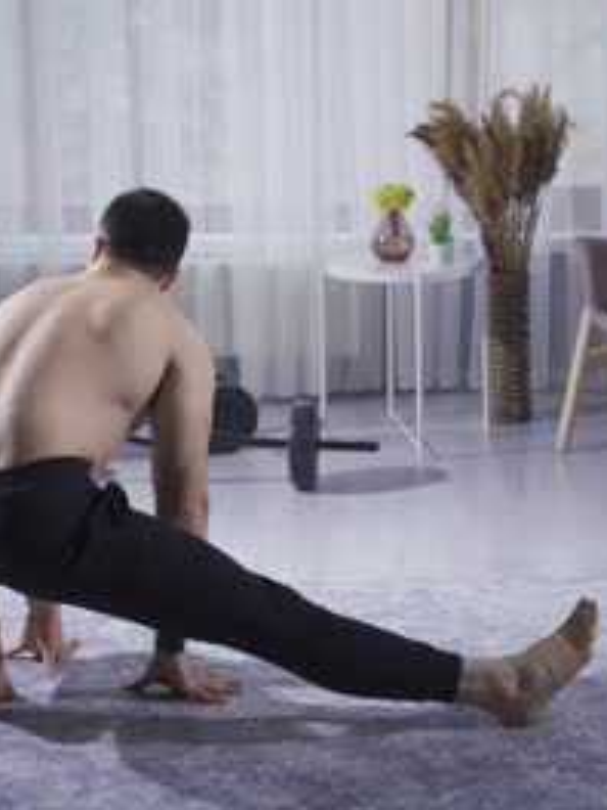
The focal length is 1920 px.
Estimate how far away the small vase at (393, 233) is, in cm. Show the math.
Opposite edges: (393, 210), (393, 263)
Real span ~ 14.1 cm
Span in the image = 263 - 210 = 53 px
Distance = focal length * real span / span in the image = 1920 * 14.1 / 53 = 510.8 cm
